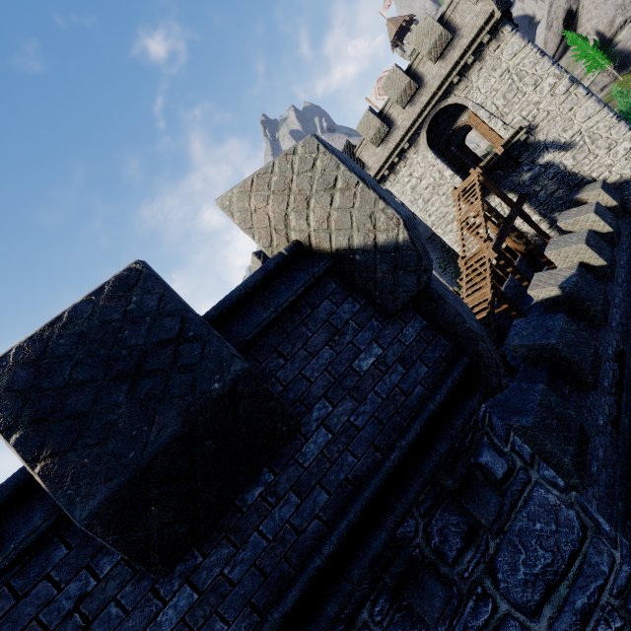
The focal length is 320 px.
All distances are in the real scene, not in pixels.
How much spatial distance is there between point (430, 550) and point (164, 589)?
2.41 metres

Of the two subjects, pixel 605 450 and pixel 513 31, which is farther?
pixel 513 31

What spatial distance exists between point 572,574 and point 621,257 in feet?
51.9

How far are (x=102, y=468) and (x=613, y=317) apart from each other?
1516 cm

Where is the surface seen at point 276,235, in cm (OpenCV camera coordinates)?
(-42, -86, 337)

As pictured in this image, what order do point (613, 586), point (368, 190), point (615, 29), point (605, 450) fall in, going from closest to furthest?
point (368, 190) < point (613, 586) < point (605, 450) < point (615, 29)

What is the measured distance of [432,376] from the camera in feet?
10.3

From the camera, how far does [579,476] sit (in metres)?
6.93

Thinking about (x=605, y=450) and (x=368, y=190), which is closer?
(x=368, y=190)

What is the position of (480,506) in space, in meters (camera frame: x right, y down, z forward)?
(1.67, 1.93, 3.19)

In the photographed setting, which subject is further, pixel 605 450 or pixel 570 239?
pixel 570 239

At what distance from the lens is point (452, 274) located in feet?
173

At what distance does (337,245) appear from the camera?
316 centimetres

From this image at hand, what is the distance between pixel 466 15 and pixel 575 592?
22.9 metres

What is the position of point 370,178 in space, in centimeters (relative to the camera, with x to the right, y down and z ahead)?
(63, -157, 362)

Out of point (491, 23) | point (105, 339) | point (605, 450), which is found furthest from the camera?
point (491, 23)

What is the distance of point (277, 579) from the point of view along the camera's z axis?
2.43m

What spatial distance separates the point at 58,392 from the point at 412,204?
2312 centimetres

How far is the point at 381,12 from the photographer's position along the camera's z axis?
77438 millimetres

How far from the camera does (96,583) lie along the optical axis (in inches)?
87.7

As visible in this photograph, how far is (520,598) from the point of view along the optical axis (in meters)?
3.15

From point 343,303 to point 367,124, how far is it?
21148 mm

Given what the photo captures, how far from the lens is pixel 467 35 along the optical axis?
16484 millimetres
